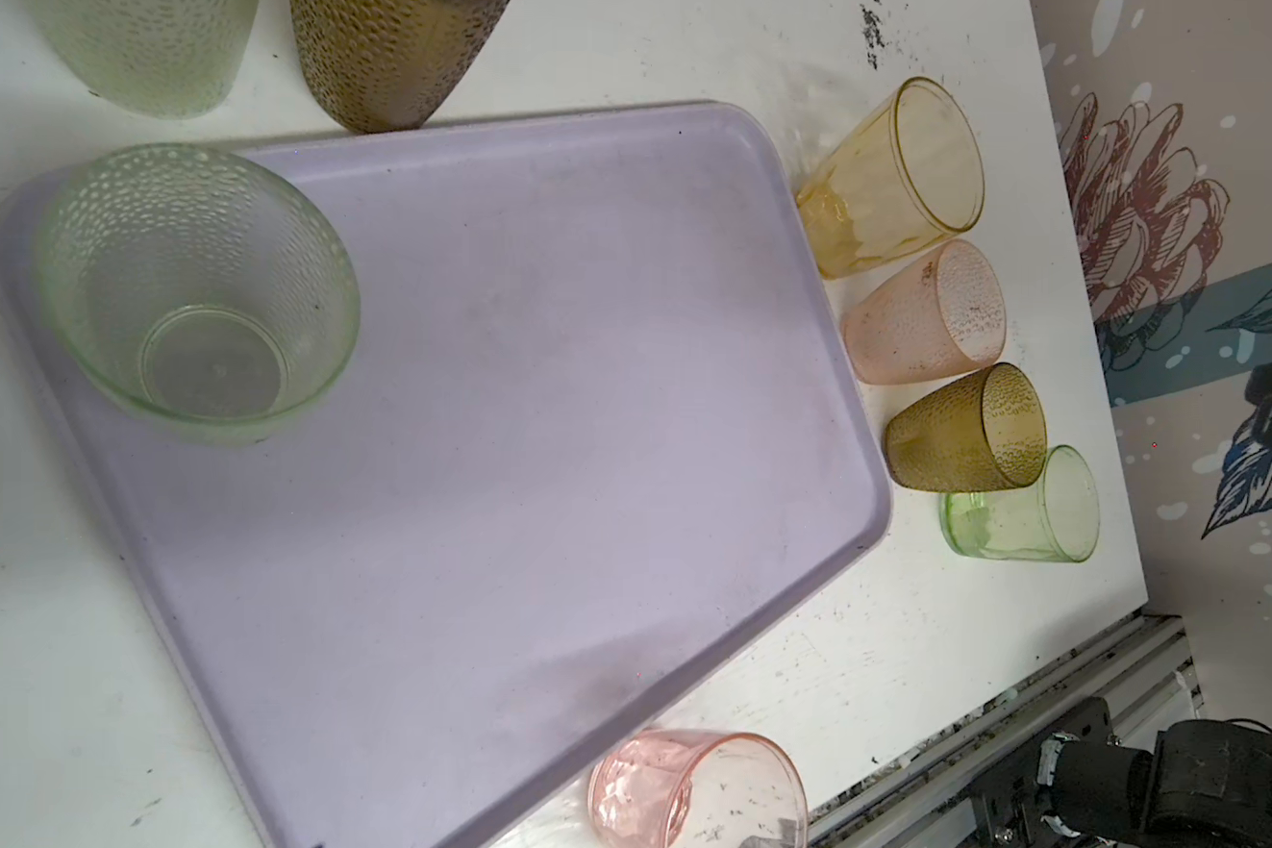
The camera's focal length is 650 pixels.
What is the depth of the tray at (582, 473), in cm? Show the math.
True size ≈ 38.5 cm
Edges: (138, 584), (806, 243)
Size in pixels = √((806 − 138)² + (584 − 243)²) = 750 px
Distance from the camera = focal length × true size / size in pixels = 650 × 38.5 / 750 = 33.4 cm
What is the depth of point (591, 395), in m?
0.327
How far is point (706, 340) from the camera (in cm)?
37.1
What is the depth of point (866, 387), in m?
0.449
